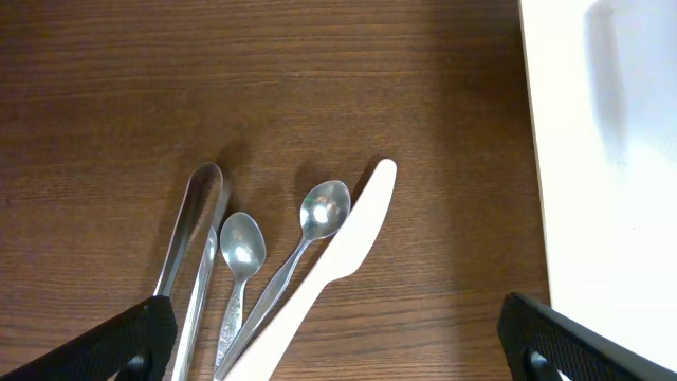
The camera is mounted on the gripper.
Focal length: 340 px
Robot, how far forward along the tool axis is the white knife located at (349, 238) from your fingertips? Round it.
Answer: 10 centimeters
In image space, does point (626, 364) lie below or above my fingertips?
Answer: below
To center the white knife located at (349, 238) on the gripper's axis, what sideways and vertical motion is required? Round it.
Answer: right 1 centimeter and down 5 centimeters
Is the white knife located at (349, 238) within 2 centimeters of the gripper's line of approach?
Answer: no
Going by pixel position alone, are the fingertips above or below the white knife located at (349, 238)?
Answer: below
